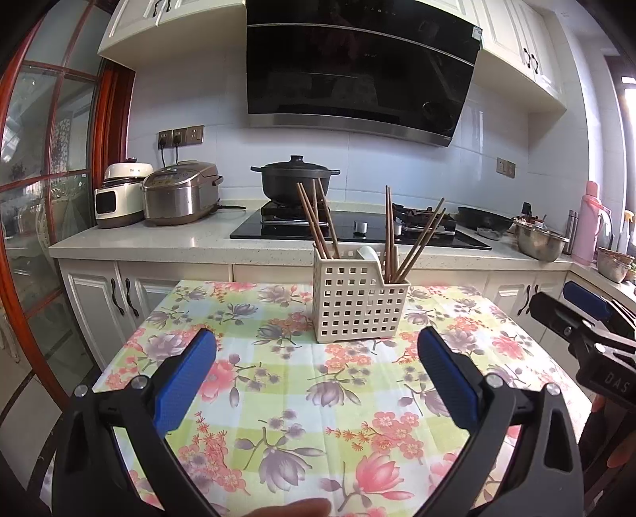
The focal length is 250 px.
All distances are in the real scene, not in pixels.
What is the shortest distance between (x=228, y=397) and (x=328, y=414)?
128 mm

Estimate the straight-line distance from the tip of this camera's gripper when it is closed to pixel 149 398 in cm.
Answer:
9.2

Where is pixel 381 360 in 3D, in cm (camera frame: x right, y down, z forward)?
(10.0, 15.3, 35.1)

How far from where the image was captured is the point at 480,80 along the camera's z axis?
851 millimetres

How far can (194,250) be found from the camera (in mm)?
524

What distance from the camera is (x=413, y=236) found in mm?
707

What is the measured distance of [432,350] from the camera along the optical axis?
0.311 feet

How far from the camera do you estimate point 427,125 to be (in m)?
0.86

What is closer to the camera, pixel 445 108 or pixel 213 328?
pixel 213 328

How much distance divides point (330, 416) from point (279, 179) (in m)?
0.64

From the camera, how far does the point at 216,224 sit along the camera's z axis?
748 mm

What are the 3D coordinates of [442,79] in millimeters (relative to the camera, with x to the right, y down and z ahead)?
(505, -732, 686)

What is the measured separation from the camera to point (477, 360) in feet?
1.09

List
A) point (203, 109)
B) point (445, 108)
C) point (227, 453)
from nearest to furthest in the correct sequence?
point (227, 453)
point (445, 108)
point (203, 109)

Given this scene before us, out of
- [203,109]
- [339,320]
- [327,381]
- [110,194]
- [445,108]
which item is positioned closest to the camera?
[327,381]

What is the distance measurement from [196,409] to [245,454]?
88 millimetres

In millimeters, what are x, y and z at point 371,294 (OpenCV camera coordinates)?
(81, 50, 362)

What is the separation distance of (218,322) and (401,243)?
0.48 meters

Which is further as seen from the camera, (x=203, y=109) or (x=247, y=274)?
(x=203, y=109)

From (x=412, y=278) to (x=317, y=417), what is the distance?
17.61 inches

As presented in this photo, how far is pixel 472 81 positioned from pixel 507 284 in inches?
44.02

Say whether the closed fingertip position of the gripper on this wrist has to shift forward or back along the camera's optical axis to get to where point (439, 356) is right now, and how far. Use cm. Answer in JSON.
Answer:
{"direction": "back", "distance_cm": 4.2}

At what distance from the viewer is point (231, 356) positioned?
0.34 metres

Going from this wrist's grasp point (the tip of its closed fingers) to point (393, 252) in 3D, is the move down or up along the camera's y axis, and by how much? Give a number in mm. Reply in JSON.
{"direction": "up", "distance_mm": 50}

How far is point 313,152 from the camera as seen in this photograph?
1.01m

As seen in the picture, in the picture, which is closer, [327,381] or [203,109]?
[327,381]

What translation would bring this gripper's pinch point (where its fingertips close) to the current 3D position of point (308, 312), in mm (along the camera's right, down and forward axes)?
(-17, 65, 345)
